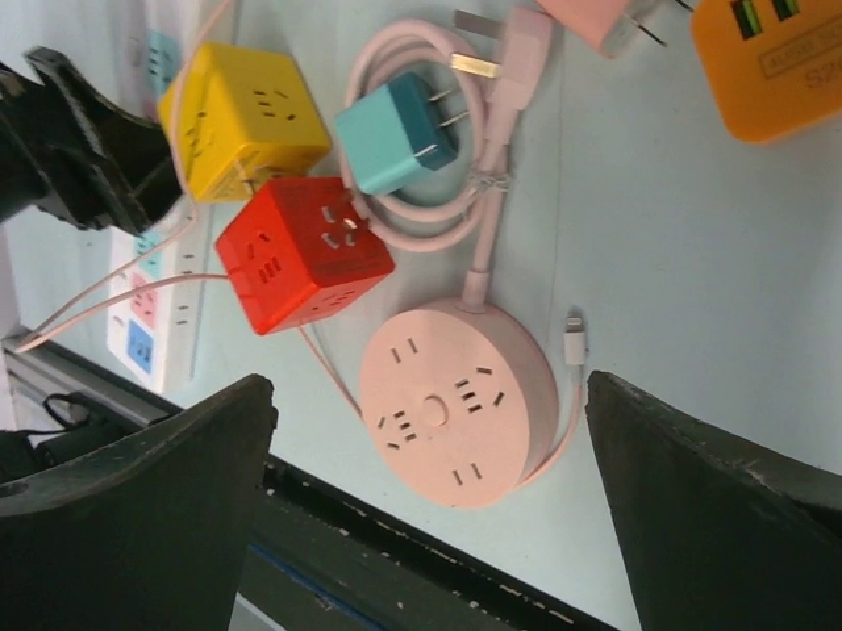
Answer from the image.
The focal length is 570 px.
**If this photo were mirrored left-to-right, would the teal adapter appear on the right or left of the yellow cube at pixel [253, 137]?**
Left

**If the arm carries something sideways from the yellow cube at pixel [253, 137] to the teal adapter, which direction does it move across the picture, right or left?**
Right

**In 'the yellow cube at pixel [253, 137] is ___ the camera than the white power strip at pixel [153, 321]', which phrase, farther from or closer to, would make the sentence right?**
Closer to

